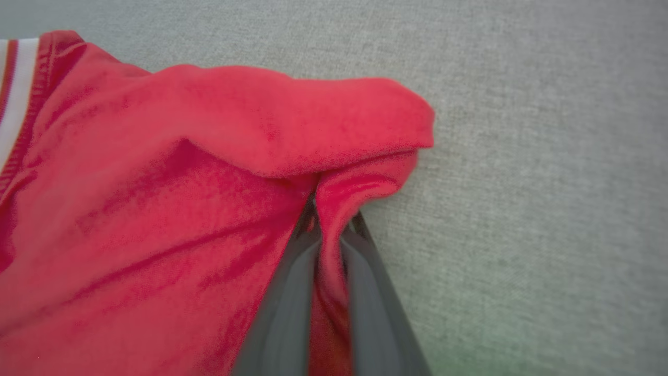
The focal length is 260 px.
### Distance from the spot at (422, 271) to the spot at (213, 76)?
Options: 2.6 inches | 4.3 inches | 1.6 inches
4.3 inches

### Distance from the spot at (410, 31) to the spot at (426, 156)?
Options: 2.8 inches | 5.8 inches
2.8 inches

### Distance from the spot at (87, 309) to the spot at (76, 179)?
Options: 7.8 inches | 2.2 inches | 3.3 inches | 5.1 inches
2.2 inches

